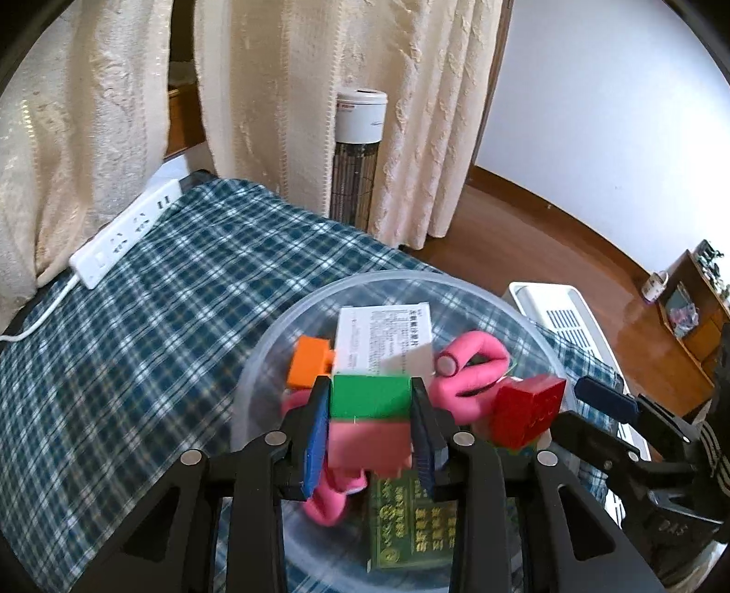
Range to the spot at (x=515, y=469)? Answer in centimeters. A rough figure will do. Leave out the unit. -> 6
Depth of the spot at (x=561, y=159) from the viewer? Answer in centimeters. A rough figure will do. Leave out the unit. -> 167
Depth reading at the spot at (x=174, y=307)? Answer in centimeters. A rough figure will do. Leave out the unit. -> 21
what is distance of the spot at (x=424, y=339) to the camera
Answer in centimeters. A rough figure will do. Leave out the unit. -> 17
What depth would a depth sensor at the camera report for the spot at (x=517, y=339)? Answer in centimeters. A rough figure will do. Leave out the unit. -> 20
